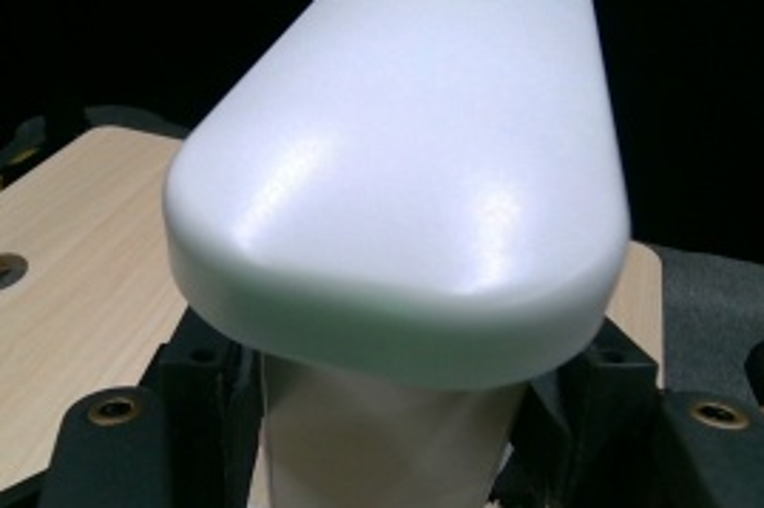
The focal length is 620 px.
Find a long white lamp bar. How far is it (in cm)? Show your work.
Location: (399, 225)
Opposite edges: (202, 315), (625, 242)
Apparent size = sqrt((625 - 202)**2 + (315 - 242)**2) = 429 px
Physical size ~ 4.3 cm
Distance = focal length * physical size / apparent size = 620 * 4.3 / 429 = 6.2 cm
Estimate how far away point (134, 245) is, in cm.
53.1
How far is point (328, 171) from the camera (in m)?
0.07
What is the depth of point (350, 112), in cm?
7.3
